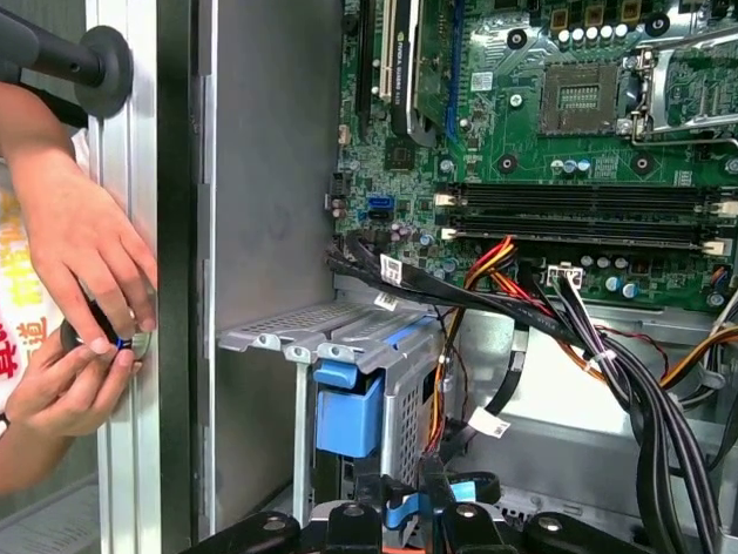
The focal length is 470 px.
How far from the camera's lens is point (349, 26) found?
316 millimetres

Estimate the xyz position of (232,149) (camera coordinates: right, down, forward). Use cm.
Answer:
(-6.9, -6.5, 23.8)

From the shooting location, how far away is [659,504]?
0.598 feet

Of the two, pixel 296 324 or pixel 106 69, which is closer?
pixel 296 324

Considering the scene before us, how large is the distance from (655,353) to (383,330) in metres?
0.17

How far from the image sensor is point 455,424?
0.29m

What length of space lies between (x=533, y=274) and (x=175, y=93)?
0.21 meters

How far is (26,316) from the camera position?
0.59 m

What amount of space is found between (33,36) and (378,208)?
31.6 cm

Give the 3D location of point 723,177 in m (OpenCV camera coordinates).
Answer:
(0.189, -0.053, 0.247)

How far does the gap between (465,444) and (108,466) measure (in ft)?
1.36

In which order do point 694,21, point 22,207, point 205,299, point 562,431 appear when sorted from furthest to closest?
point 22,207
point 562,431
point 694,21
point 205,299

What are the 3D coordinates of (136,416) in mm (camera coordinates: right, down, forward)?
(-239, 143, 474)

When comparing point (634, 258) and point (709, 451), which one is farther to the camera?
point (634, 258)

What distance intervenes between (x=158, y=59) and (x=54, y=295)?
288 millimetres

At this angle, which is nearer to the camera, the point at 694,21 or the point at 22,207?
the point at 694,21

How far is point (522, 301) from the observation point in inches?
9.60

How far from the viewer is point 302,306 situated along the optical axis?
314 millimetres

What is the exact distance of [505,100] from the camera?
288 mm

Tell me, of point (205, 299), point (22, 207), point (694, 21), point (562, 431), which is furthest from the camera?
point (22, 207)

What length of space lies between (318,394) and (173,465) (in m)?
0.08

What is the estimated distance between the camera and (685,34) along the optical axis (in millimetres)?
248

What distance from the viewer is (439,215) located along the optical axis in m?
0.29
